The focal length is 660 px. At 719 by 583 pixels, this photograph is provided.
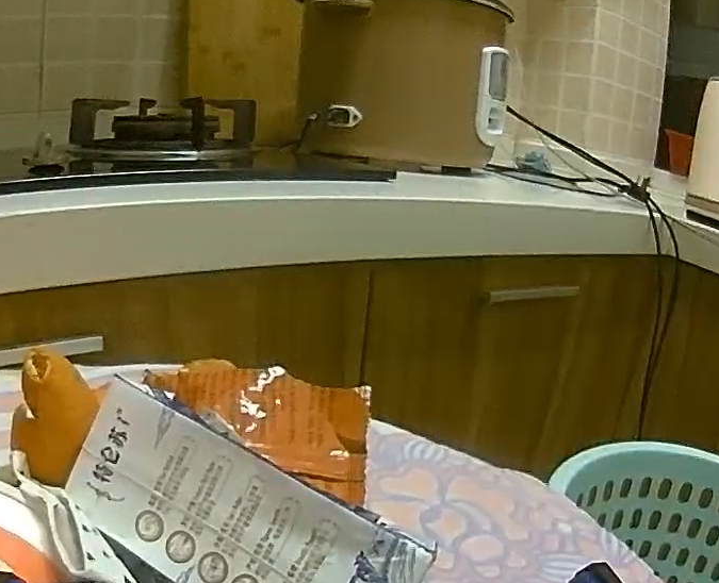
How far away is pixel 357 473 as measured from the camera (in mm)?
277

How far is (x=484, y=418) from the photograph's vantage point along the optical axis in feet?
2.249

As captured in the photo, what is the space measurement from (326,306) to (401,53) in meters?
0.347

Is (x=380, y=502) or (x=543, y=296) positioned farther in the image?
(x=543, y=296)

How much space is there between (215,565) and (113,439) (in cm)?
5.9

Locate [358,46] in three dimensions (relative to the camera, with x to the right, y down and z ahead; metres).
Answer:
(0.003, -0.283, 0.718)

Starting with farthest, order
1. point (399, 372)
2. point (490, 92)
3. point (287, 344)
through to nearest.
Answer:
point (490, 92), point (399, 372), point (287, 344)

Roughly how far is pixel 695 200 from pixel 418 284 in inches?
28.49

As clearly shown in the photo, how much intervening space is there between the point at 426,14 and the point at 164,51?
0.446m

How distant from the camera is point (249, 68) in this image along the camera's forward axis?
3.165 ft

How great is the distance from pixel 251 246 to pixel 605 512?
0.359 meters

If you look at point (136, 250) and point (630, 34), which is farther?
point (630, 34)

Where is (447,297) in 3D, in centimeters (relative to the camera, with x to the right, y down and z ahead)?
(8.1, 0.4, 60.0)

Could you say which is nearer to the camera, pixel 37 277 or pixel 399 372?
pixel 37 277

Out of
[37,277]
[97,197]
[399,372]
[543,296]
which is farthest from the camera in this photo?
[543,296]

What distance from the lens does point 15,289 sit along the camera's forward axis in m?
0.368

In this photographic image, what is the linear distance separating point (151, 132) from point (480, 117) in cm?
37.5

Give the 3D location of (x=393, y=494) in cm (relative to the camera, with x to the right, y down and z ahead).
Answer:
(1.8, 10.1, 31.7)

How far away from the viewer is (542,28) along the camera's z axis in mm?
1287

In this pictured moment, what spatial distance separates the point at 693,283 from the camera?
2.427 feet

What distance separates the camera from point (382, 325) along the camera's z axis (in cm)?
56.6

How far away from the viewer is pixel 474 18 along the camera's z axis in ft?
2.361

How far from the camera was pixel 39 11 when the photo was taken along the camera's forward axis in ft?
2.672
